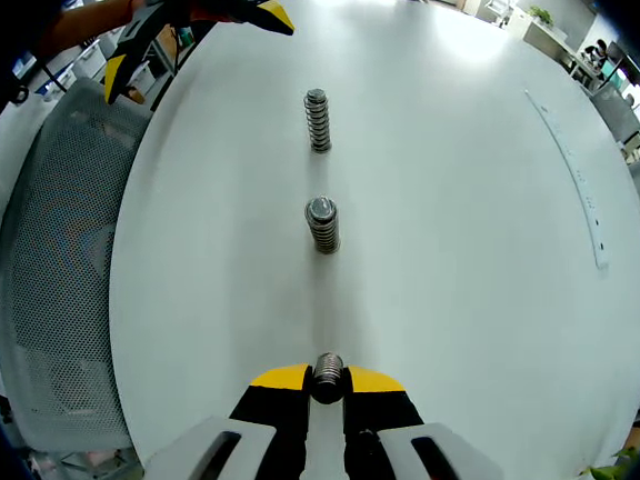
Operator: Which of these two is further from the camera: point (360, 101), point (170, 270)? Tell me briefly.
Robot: It's point (360, 101).
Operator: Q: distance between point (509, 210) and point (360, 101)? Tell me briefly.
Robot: 6.7 in
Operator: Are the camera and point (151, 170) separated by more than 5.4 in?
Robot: yes
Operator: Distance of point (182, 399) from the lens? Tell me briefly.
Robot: 5.2 in or so.
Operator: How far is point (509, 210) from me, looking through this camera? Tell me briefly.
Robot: Maybe 6.2 in.
